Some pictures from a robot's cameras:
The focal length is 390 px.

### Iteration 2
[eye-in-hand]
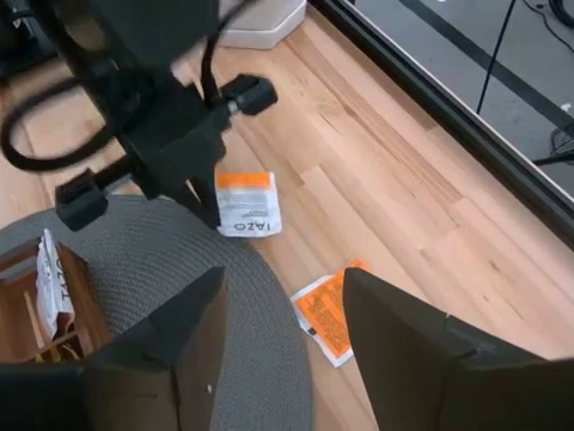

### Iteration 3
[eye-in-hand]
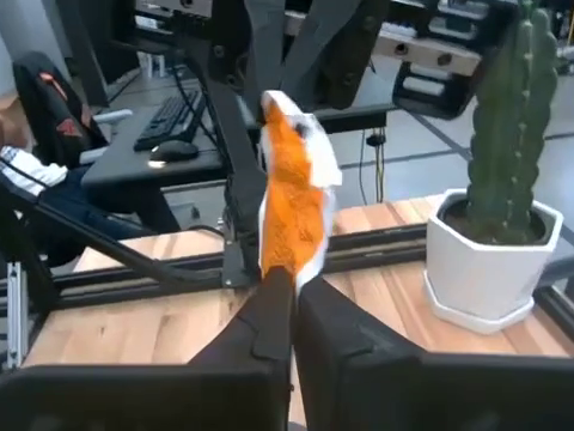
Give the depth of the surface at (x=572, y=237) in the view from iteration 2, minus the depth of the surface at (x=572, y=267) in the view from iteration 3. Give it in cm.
-19.3 cm
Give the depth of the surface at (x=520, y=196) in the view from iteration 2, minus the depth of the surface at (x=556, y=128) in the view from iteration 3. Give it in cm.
-268.0 cm
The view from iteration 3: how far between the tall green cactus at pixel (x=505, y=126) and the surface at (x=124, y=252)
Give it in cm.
~51.6 cm
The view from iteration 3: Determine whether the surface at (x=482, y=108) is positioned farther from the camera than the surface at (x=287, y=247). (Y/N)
Y
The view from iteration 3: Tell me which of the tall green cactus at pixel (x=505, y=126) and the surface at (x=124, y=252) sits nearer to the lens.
the tall green cactus at pixel (x=505, y=126)
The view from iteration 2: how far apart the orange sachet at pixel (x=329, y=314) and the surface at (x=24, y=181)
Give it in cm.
~34.6 cm
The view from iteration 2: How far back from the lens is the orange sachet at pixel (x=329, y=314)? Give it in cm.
~32.4 cm
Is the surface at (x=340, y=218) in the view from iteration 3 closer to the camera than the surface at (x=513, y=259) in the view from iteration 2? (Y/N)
N
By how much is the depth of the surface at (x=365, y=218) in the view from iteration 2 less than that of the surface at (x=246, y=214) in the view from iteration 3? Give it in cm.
17.7 cm
